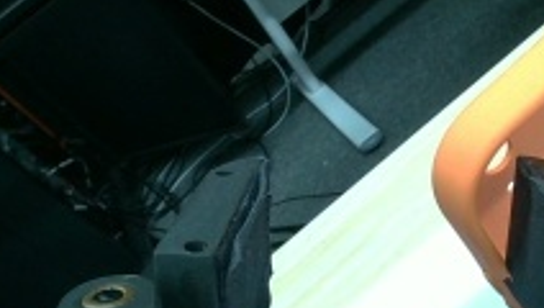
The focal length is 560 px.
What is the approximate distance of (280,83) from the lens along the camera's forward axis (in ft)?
5.983

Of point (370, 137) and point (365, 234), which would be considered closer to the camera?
point (365, 234)

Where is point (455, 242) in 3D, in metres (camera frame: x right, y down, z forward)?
(0.092, 0.044, 0.267)

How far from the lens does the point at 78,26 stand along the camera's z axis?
1.489m

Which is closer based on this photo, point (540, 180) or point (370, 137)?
point (540, 180)

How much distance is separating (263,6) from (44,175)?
2.453ft

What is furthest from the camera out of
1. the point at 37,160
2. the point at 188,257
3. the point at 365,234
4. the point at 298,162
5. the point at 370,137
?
the point at 37,160

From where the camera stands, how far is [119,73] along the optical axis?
1.572 m

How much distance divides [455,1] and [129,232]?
113.2cm

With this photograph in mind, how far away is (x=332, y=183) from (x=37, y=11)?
2.521ft

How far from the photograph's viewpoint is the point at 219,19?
1733 mm

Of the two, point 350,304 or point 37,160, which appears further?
point 37,160

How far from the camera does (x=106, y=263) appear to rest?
140.7 centimetres

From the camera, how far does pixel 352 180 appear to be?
4.414ft

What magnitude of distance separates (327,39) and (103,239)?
37.41 inches

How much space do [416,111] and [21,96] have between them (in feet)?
3.502

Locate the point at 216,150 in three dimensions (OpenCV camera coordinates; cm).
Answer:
(-16.2, -0.8, 177.4)

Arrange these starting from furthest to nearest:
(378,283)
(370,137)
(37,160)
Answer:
(37,160) > (370,137) > (378,283)

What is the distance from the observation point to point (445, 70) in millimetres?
1414

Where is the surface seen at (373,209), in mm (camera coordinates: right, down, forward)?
(64, 34, 342)

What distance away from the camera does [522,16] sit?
1.382 meters

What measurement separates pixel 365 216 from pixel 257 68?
163.5cm

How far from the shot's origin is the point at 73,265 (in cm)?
134.4
